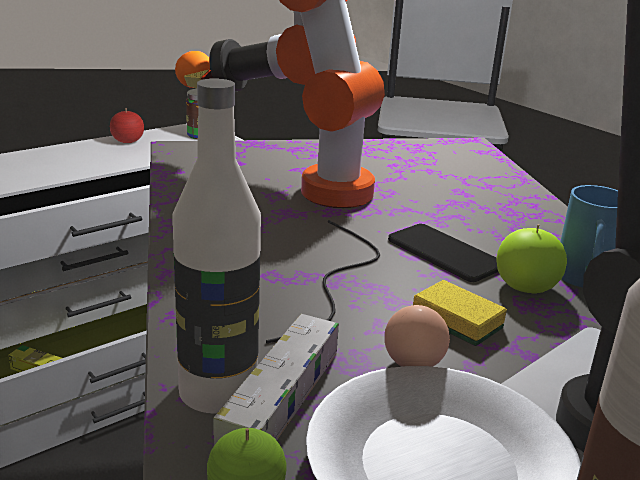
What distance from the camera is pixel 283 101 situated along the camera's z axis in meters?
4.394

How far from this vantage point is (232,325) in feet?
2.148

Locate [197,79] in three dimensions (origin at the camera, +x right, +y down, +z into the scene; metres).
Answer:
(-0.195, -0.256, 1.185)

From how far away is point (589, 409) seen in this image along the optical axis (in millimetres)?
670

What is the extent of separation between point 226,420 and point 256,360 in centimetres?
8.8

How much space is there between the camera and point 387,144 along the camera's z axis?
1426 mm

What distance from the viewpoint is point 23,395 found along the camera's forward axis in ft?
5.184

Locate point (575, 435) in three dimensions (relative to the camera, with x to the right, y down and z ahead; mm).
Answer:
(230, 176, 669)

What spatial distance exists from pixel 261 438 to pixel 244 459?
0.024m

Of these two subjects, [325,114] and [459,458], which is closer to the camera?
[459,458]

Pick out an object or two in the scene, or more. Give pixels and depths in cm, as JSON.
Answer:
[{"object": "mug", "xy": [588, 228], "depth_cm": 92.0}]

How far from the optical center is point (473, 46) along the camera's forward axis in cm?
273.4

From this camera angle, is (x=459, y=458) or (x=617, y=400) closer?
(x=617, y=400)

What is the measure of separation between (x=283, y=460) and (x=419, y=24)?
7.800 ft

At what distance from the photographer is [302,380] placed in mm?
696

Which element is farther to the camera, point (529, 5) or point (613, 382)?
point (529, 5)

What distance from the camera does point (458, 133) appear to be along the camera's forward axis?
2479 millimetres

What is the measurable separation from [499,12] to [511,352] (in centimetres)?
213.1
